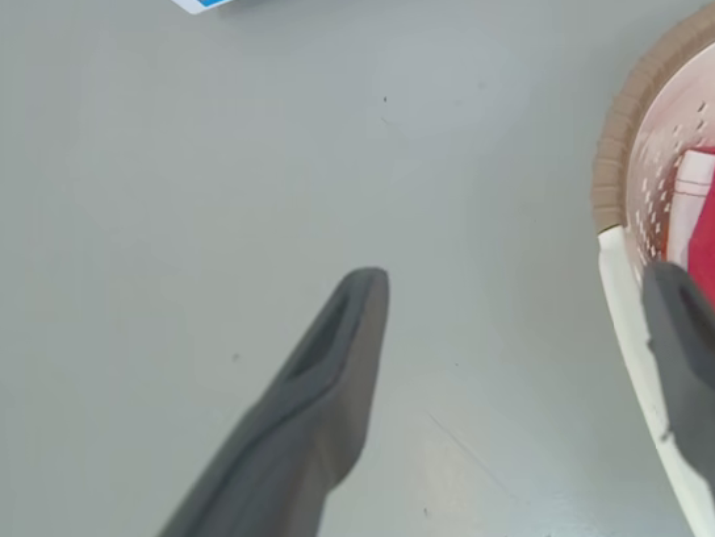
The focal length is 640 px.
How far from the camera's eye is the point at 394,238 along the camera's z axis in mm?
304

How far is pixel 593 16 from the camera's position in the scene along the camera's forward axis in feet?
0.932

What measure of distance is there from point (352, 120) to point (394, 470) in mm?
162

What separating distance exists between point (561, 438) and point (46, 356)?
24.7cm

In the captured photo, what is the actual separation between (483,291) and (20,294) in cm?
22.7

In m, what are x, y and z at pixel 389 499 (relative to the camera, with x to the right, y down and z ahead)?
(0.015, 0.101, 0.291)

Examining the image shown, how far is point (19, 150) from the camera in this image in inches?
14.67

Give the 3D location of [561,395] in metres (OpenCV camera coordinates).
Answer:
(0.088, 0.056, 0.272)

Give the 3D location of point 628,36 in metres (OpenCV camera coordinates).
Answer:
(0.124, -0.108, 0.275)

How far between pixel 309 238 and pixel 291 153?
4.3 cm

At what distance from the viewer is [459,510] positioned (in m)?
0.281

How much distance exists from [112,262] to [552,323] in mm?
213

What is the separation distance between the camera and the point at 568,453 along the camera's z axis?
269 millimetres

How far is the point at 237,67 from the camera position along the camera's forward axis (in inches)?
13.36

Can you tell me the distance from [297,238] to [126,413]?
11.2 cm

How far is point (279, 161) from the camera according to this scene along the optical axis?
326mm

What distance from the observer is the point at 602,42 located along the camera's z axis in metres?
0.281

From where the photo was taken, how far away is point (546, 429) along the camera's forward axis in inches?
10.74
